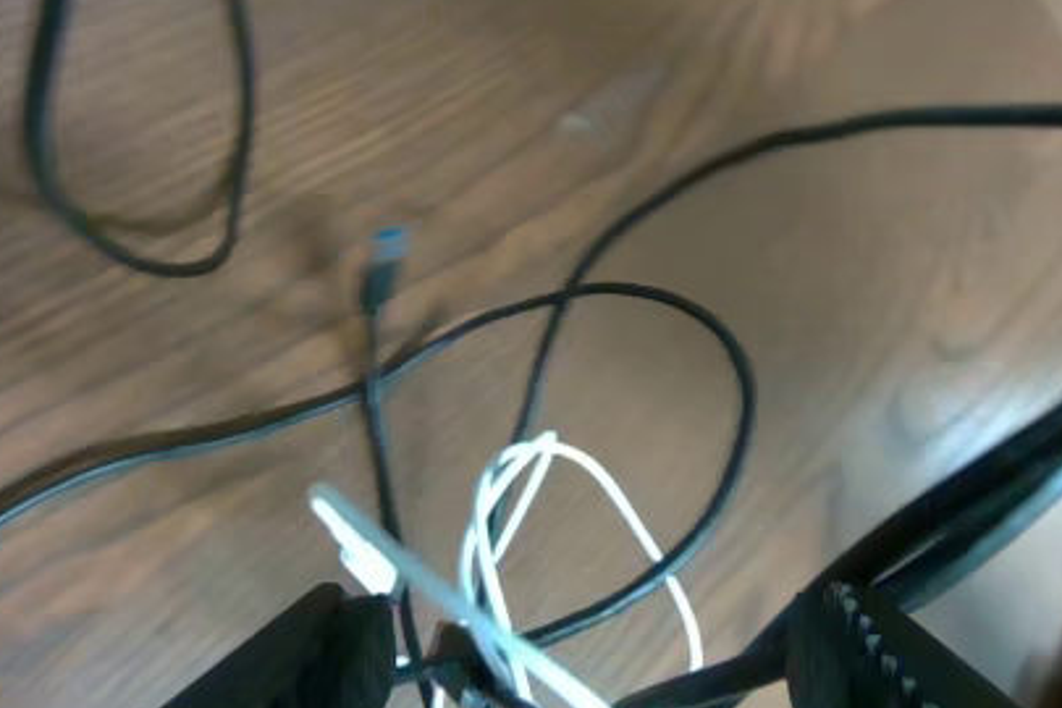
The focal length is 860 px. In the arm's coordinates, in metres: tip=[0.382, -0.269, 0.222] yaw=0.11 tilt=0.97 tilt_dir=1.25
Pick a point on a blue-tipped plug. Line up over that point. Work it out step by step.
Blue-tipped plug: pixel (389, 247)
Spot straight below the gripper: (225, 660)
Error right in the picture ≈ 0.037 m
Error up in the picture ≈ 0.159 m
Picture right, in the arm's axes = (cos(yaw), sin(yaw)) = (cos(0.11), sin(0.11)) = (0.994, 0.110)
Picture up, in the arm's axes = (-sin(yaw), cos(yaw)) = (-0.110, 0.994)
Move = error right × picture right + error up × picture up = 0.037 × (0.994, 0.110) + 0.159 × (-0.110, 0.994) = (0.019, 0.162) m
New position = tip + move = (0.382, -0.269) + (0.019, 0.162) = (0.401, -0.107) m
Distance to move = √(0.019² + 0.162²) = 0.163 m
Lined up before the move (within 0.02 m)? 0.163 ≥ 0.02, so no
